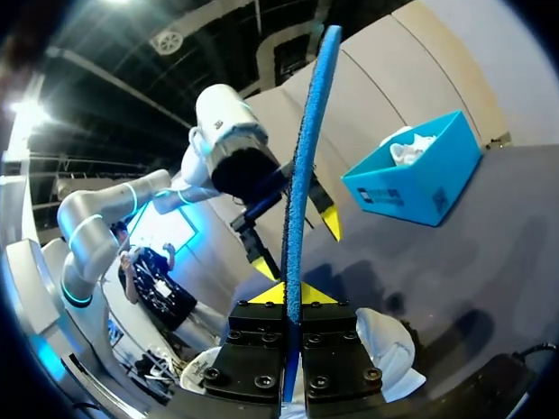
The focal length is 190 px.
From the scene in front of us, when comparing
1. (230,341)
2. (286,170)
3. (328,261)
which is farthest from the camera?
(328,261)

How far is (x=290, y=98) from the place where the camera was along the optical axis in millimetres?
1742

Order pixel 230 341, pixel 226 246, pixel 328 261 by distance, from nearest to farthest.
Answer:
pixel 230 341
pixel 328 261
pixel 226 246

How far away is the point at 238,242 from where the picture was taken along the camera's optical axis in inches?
79.05

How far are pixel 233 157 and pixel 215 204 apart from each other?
71.97 inches

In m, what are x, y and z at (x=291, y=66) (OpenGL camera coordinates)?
(0.249, 3.961, -4.139)

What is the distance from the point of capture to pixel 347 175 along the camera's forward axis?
2.043 feet

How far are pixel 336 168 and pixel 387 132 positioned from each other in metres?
0.683

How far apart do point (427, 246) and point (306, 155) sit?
335mm

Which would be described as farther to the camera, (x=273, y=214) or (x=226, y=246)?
(x=226, y=246)

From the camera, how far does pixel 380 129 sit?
1.601 m

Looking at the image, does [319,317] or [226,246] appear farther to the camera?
[226,246]

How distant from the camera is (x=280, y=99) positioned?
170.4 centimetres

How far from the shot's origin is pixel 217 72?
134.10 inches

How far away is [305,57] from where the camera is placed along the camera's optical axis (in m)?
3.931

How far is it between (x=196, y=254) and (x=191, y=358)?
1.694 meters

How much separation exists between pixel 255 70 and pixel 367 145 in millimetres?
4144

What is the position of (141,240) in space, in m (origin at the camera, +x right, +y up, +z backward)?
(-1.609, -0.338, -1.746)

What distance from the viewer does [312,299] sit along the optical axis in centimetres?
8.9

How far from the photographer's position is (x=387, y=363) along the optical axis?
9.8 centimetres

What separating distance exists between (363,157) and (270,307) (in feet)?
6.441

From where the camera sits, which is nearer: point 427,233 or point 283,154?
point 427,233

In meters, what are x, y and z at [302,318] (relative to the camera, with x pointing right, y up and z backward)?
(0.010, -0.049, -0.075)
